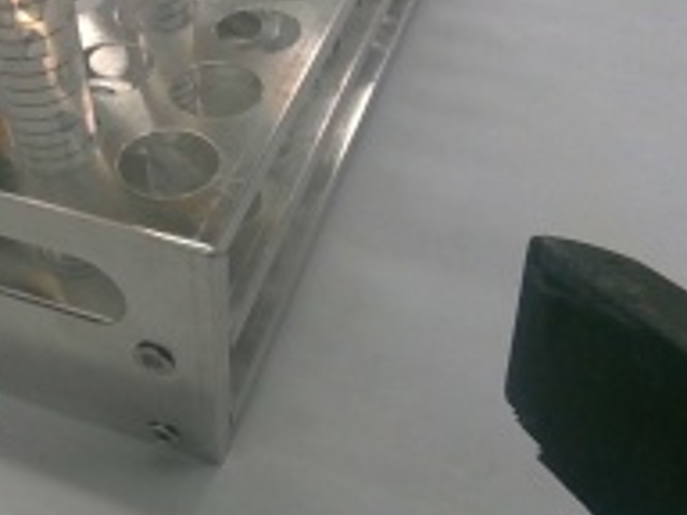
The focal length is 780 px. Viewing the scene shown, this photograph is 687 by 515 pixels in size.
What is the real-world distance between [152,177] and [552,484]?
0.116 meters

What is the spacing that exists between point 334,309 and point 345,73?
6.3 cm

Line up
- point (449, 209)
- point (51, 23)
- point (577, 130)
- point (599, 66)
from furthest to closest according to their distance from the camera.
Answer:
point (599, 66), point (577, 130), point (449, 209), point (51, 23)

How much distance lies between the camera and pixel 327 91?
0.682 feet

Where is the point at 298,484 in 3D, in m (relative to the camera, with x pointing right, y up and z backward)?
(-0.011, -0.052, -0.178)

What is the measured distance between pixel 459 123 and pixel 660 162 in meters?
0.062

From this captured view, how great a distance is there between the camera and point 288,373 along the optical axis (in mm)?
198

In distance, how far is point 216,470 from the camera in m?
0.177

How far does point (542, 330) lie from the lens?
0.335 feet

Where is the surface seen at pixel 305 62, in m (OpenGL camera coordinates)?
(-0.009, 0.040, -0.164)

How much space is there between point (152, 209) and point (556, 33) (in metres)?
0.231

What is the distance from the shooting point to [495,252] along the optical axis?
0.773 feet

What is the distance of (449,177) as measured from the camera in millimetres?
256

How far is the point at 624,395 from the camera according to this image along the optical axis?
9.0cm

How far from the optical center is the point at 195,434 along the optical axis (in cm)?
17.0

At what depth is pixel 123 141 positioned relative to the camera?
0.141 meters

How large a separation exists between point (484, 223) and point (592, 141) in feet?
0.188

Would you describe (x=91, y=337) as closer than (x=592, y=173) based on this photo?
Yes

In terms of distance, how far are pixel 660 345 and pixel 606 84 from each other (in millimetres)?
231

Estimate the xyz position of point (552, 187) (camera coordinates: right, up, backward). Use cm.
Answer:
(6.2, 2.1, -25.8)

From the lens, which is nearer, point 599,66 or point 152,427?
point 152,427

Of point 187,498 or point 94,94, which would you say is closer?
point 94,94

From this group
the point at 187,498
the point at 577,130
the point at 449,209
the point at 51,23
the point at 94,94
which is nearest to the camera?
the point at 51,23
